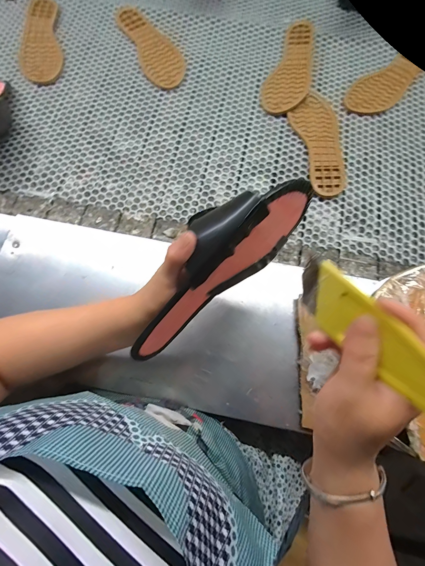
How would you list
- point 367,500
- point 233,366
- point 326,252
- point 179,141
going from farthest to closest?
point 179,141 → point 326,252 → point 233,366 → point 367,500

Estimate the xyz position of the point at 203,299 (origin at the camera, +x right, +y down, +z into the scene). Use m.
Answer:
(-0.010, 0.018, 0.288)

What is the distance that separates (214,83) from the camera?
58.2cm

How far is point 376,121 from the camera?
21.59 inches

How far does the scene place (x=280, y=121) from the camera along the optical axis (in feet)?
1.816

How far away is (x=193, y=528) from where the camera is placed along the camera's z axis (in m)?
0.167

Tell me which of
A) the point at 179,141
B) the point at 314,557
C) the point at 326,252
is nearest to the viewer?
the point at 314,557

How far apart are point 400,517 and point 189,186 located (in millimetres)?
1004

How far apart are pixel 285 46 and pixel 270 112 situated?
7.19 inches

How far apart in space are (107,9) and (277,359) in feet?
2.870

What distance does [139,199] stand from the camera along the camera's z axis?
49.8cm

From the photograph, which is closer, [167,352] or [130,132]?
[167,352]

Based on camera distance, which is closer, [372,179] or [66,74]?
[372,179]

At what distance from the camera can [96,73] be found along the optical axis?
596mm

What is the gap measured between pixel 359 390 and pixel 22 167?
0.634 m

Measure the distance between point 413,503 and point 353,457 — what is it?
0.819 m

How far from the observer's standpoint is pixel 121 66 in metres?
0.597

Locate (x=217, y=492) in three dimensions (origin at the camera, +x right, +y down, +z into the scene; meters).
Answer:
(0.004, 0.165, 0.212)

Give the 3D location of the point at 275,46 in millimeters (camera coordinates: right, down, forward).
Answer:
(141, -531, 605)

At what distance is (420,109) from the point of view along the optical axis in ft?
1.833

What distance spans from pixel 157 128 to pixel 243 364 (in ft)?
1.592

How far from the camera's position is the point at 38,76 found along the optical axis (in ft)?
1.905

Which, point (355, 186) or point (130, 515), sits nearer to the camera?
point (130, 515)
